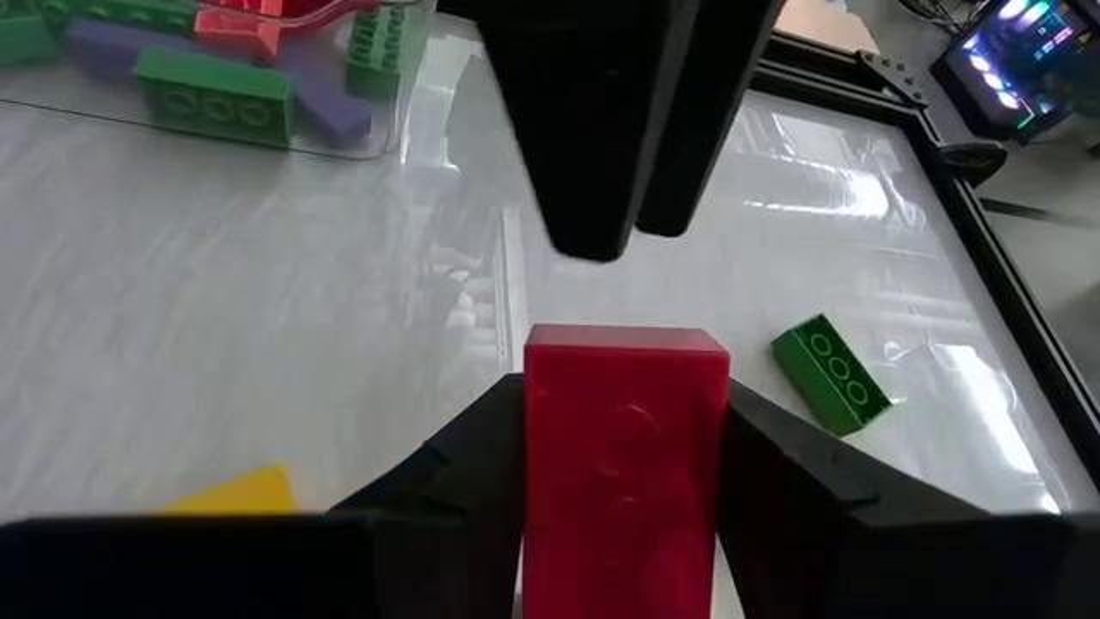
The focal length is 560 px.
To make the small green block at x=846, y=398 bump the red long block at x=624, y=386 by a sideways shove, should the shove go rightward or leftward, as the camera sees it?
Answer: Leftward
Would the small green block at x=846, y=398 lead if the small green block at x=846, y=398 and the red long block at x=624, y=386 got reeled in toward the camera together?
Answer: No
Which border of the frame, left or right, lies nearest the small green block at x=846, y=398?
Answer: Right
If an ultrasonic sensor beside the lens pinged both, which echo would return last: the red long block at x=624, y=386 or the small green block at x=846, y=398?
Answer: The small green block
